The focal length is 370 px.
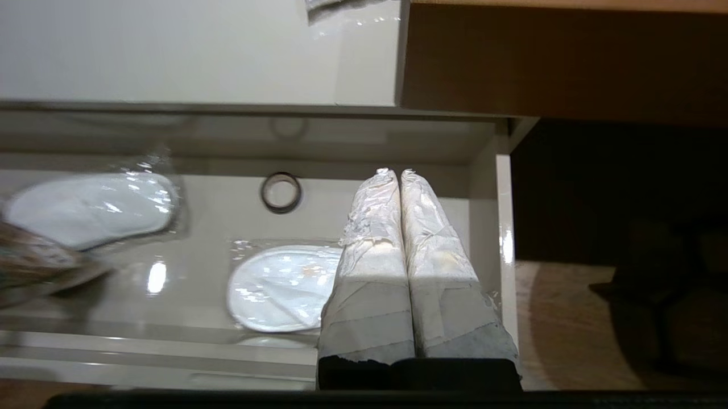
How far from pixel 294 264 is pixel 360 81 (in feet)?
0.869

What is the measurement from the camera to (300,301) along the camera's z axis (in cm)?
50.1

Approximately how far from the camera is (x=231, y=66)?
405 mm

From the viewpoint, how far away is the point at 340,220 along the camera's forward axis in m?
0.563

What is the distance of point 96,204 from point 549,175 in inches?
37.76

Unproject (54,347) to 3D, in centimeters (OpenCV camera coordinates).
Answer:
(-34.8, 15.7, 39.7)

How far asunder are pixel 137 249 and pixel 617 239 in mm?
1025

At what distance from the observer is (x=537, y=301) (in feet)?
2.867

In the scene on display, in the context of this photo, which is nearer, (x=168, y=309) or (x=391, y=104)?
(x=391, y=104)

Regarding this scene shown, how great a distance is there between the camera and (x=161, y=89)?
15.80 inches

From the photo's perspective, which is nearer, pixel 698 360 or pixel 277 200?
pixel 277 200

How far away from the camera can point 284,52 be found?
1.339ft

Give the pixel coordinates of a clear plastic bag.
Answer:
(279,286)

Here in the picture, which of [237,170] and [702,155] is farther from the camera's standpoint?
[702,155]

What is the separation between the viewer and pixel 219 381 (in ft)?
1.156

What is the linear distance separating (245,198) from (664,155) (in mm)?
1024

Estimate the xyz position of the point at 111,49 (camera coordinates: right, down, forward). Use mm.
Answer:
(-297, -180, 414)

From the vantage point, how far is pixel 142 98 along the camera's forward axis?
1.312ft

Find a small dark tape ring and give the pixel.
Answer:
(280,191)
